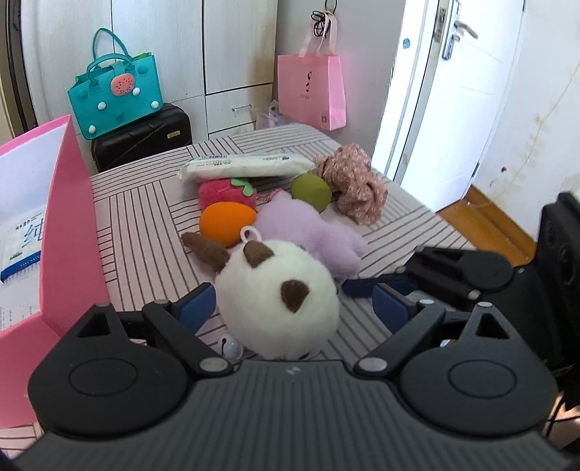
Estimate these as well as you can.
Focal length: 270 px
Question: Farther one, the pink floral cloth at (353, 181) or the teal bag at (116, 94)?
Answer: the teal bag

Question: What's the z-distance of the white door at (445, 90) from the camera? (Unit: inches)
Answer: about 28.7 in

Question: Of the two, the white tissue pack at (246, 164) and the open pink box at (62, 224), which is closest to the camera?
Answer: the open pink box

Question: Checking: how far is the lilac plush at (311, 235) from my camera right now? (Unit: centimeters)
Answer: about 20.6 cm

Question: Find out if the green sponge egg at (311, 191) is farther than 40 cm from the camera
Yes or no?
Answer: no

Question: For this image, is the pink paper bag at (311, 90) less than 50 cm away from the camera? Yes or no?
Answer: no

